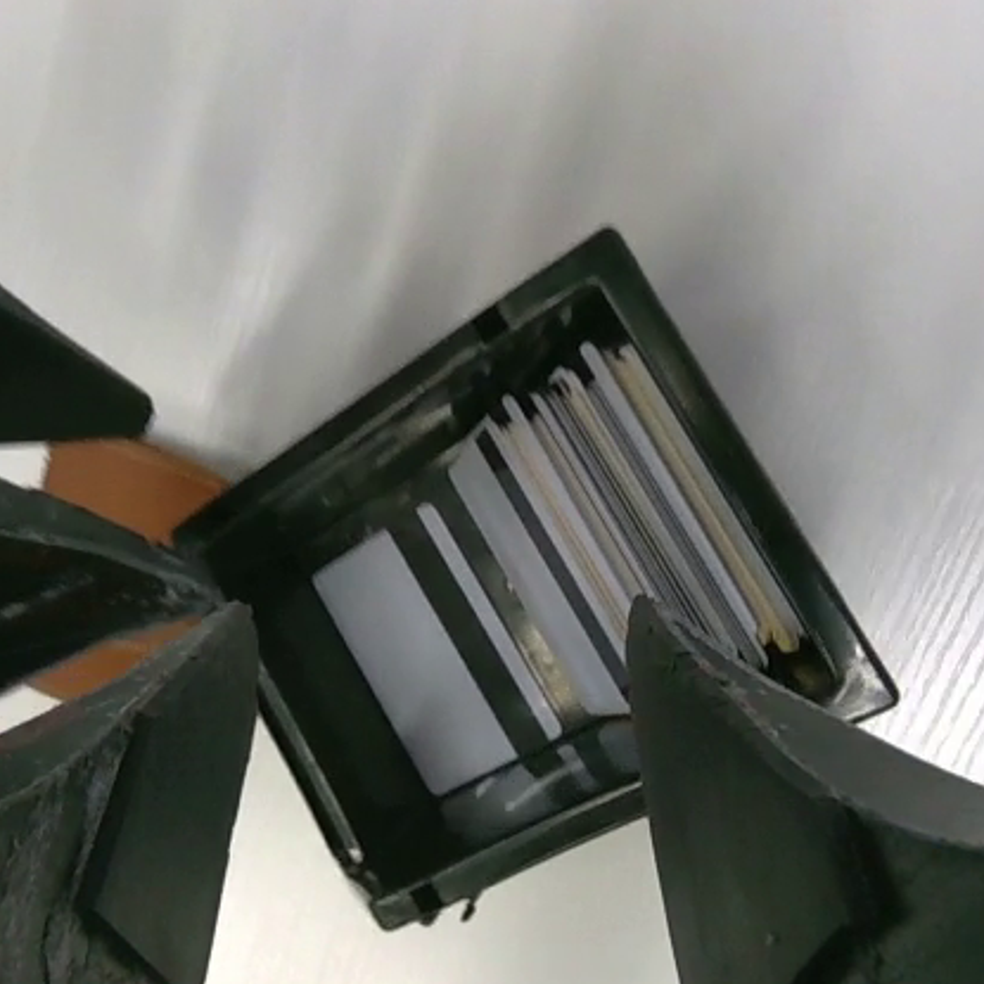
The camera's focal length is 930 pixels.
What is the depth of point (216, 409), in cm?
33.2
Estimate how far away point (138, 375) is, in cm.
34.3
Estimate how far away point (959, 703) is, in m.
0.257
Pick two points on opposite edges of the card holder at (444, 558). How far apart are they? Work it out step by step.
True size ≈ 12.0 cm
Edges: (379, 386), (639, 811)
Apparent size = √((639 − 379)² + (811 − 386)²) = 498 px
